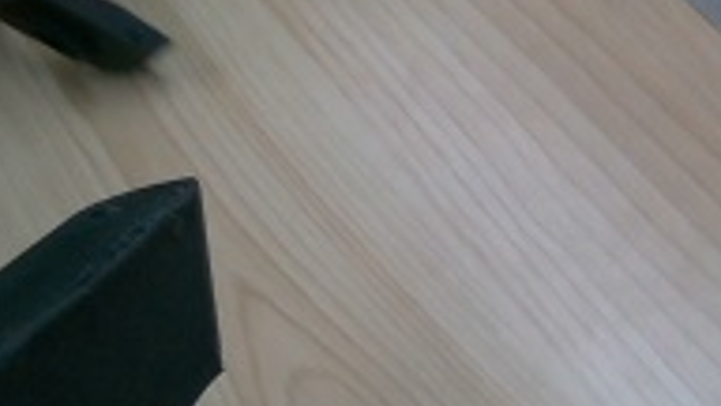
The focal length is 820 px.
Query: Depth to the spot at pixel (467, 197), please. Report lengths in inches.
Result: That's 9.2 inches.
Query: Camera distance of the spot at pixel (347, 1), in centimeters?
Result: Depth: 27.4 centimeters.
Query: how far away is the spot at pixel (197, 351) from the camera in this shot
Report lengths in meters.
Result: Maybe 0.089 meters.
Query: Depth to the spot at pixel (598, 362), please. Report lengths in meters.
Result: Close to 0.208 meters.
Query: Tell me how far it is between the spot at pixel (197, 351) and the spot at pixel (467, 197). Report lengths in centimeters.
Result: About 15.4 centimeters, straight-line.
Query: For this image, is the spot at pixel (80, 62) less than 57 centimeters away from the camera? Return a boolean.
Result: True
